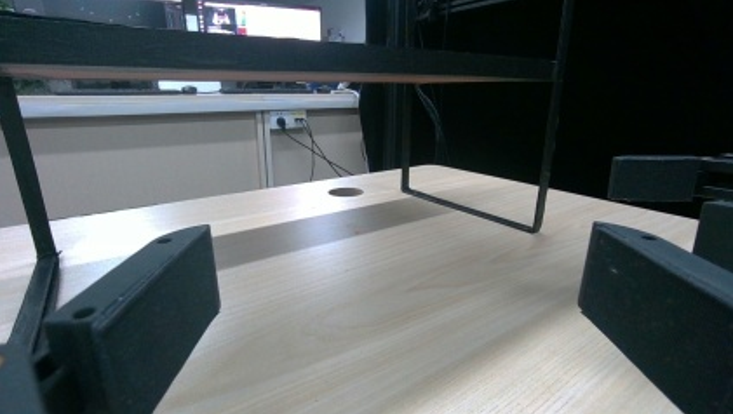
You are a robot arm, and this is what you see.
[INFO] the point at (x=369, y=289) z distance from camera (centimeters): 28.4
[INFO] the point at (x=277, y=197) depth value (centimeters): 52.6
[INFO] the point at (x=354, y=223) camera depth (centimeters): 42.6
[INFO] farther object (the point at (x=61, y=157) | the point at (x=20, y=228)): point at (x=61, y=157)
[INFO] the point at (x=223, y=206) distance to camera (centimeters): 49.0
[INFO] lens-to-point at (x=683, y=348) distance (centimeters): 6.6
